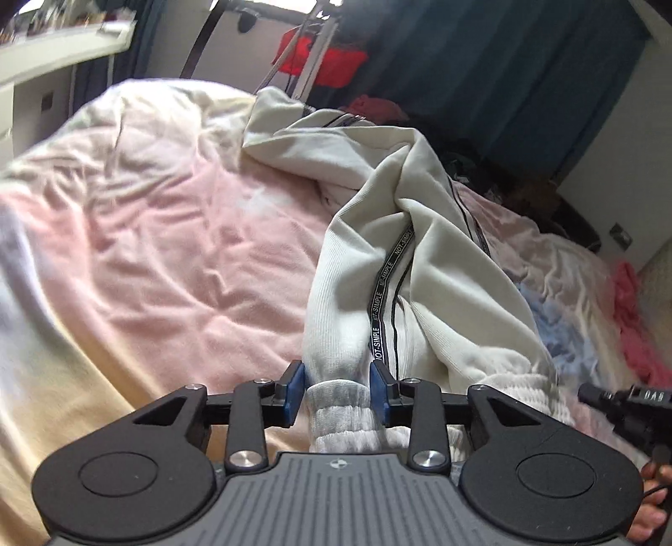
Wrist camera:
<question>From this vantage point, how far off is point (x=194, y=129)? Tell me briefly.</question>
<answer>37.8 cm, roughly.</answer>
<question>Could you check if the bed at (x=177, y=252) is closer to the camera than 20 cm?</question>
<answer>Nope.</answer>
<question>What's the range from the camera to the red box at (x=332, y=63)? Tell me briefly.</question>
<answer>99.9 cm, roughly.</answer>
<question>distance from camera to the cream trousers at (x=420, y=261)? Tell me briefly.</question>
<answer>Depth: 28.0 cm.</answer>
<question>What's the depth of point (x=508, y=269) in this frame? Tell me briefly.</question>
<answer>About 54.8 cm from the camera.</answer>
